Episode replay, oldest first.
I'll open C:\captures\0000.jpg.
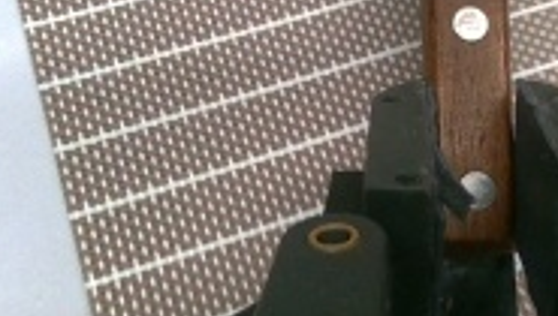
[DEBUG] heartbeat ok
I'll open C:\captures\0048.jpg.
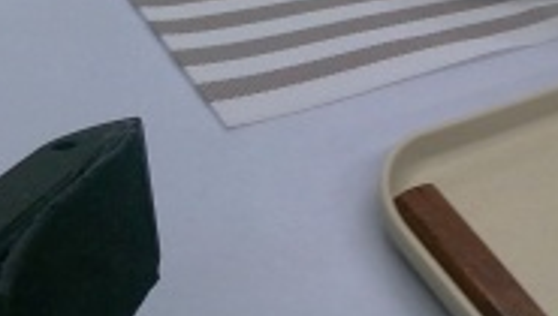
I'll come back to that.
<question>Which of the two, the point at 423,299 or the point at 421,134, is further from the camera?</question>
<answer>point at 421,134</answer>
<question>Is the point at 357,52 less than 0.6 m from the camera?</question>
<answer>Yes.</answer>
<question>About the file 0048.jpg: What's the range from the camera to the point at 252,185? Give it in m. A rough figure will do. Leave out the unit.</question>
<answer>0.22</answer>
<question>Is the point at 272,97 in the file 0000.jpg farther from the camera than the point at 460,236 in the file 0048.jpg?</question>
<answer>No.</answer>
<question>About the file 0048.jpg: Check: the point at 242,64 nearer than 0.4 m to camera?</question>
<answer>Yes.</answer>
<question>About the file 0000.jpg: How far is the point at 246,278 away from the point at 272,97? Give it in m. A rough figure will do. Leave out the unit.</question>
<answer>0.03</answer>
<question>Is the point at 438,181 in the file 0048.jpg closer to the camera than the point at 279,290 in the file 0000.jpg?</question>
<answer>No.</answer>
